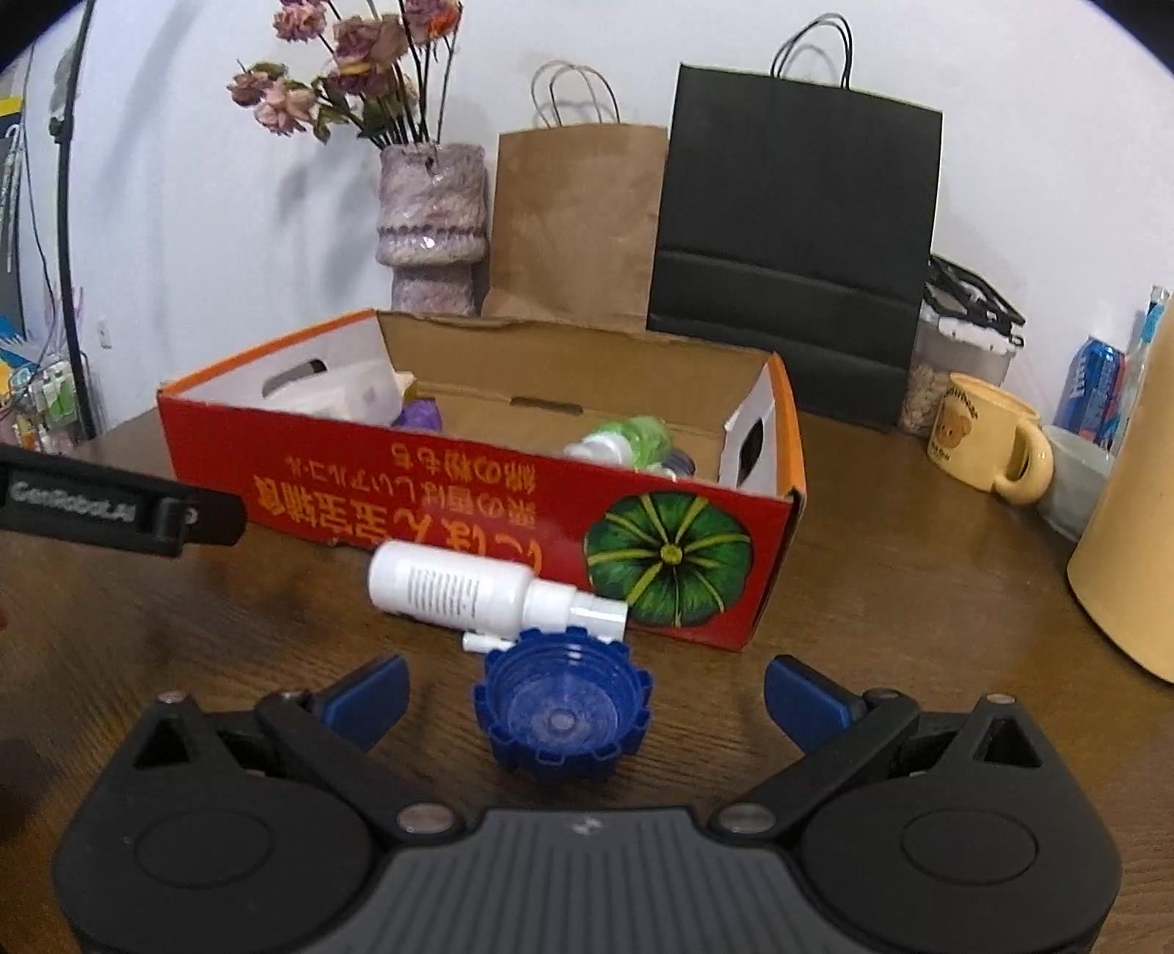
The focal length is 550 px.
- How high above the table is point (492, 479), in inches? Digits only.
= 2
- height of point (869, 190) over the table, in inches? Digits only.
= 9
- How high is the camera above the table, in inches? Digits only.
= 6
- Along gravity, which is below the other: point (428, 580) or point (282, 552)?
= point (282, 552)
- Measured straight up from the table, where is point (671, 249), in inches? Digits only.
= 5
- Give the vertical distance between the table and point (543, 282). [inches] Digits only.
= 3
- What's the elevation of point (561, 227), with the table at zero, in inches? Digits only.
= 6
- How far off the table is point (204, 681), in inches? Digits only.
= 0
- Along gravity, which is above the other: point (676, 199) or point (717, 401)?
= point (676, 199)
